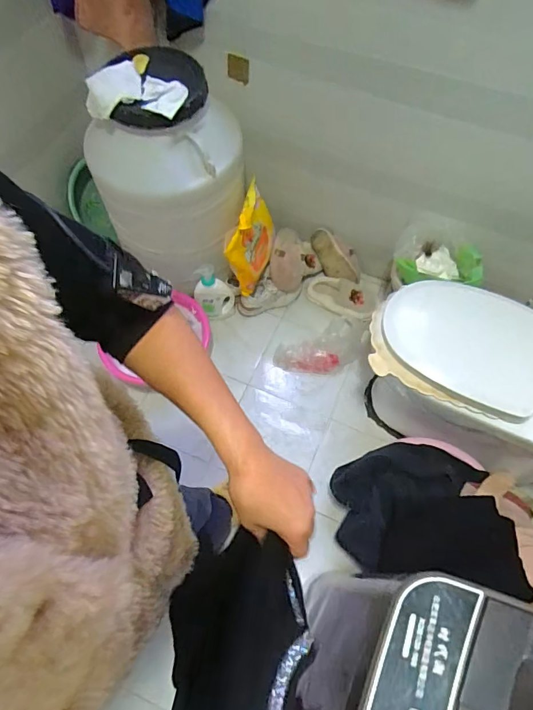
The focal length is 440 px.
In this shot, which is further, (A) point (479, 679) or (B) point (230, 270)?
(B) point (230, 270)

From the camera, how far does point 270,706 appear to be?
1.282 ft

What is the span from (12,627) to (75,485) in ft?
0.251

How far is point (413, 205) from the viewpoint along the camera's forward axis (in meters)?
1.365

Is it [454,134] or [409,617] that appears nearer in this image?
[409,617]

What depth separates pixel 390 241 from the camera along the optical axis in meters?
1.554

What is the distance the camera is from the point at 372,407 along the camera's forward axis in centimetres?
148.1

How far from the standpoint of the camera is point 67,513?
255 mm

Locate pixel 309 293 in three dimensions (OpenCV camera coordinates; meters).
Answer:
(0.161, -0.232, 1.650)

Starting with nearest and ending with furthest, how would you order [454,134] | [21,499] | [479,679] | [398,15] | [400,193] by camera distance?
[21,499]
[479,679]
[398,15]
[454,134]
[400,193]

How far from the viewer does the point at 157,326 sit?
1.408ft

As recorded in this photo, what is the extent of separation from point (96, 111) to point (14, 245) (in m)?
1.054

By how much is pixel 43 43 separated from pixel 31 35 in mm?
39

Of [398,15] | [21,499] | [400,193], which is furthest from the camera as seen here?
[400,193]

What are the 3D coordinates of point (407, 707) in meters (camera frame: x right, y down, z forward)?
(0.153, 0.382, 0.474)

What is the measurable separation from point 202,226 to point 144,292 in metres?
0.961

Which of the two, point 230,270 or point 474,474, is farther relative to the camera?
point 230,270

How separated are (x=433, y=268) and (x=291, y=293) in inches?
19.75

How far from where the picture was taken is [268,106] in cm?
134.3

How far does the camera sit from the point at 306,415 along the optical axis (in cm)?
148.2

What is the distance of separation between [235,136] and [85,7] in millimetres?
513

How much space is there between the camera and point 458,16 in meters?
0.955

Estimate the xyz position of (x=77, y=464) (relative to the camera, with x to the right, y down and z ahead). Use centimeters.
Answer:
(-11.2, 6.5, 26.0)
